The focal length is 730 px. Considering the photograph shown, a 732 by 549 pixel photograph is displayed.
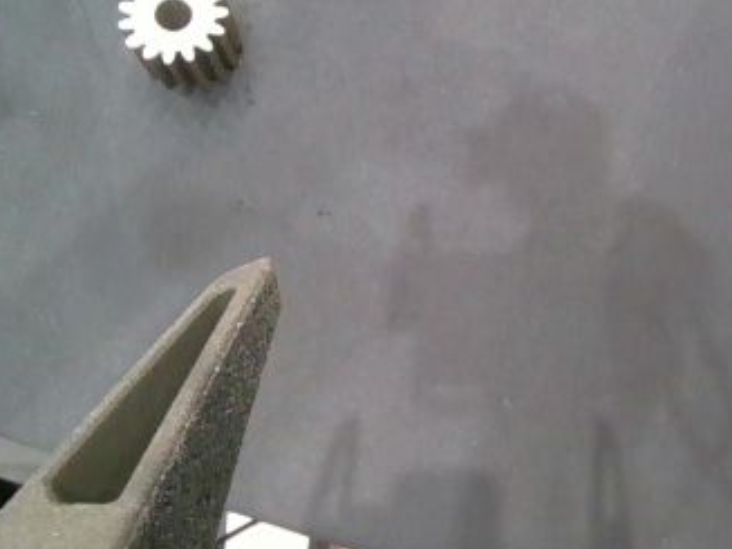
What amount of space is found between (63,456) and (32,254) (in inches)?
9.82

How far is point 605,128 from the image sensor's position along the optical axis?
0.31m

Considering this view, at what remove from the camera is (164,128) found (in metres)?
0.32

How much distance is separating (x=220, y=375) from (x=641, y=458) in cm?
22.4

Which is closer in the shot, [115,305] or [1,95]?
[115,305]

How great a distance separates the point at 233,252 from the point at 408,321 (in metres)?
0.08

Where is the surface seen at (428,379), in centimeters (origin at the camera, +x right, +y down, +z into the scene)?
(2.6, 4.2, 29.1)

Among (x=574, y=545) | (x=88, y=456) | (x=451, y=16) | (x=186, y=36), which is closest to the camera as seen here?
(x=88, y=456)

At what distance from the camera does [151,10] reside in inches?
12.13

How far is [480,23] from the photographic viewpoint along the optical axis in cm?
32.3

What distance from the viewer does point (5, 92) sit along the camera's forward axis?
0.33 m

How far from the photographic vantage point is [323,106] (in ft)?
1.05

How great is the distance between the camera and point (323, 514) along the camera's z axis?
284mm

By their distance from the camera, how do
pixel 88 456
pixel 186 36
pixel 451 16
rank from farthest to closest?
pixel 451 16 > pixel 186 36 > pixel 88 456

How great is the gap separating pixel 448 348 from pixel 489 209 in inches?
2.41

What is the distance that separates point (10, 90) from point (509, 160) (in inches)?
8.25

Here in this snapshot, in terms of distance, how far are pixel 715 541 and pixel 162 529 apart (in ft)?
0.84

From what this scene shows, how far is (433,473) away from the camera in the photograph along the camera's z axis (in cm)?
28.3

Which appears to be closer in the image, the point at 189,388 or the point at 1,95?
the point at 189,388

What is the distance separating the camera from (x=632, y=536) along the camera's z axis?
270mm

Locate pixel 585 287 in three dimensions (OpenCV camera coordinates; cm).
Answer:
(9.2, 0.5, 29.4)

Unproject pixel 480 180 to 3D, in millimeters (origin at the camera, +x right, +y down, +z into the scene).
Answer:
(49, -40, 307)

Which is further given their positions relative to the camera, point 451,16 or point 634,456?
point 451,16
